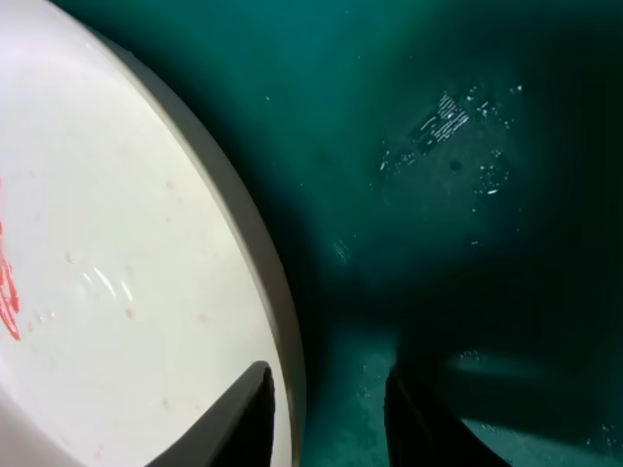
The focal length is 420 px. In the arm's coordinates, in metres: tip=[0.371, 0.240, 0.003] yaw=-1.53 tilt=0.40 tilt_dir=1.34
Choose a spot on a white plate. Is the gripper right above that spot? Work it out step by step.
White plate: at (105, 302)
Going straight down, the gripper lands at: (340, 366)
Gap right in the image ≈ -0.074 m
Gap up in the image ≈ 0.003 m
Image right, in the arm's axes = (cos(yaw), sin(yaw)) = (cos(-1.53), sin(-1.53)) = (0.041, -0.999)
Image up, in the arm's axes = (-sin(yaw), cos(yaw)) = (0.999, 0.041)
Move = gap right × image right + gap up × image up = -0.074 × (0.041, -0.999) + 0.003 × (0.999, 0.041) = (0.000, 0.074) m
Target = tip + move = (0.371, 0.240) + (0.000, 0.074) = (0.371, 0.314) m
Distance to move = √(0.000² + 0.074²) = 0.074 m
Lined up (within 0.02 m)? 0.074 ≥ 0.02, so no
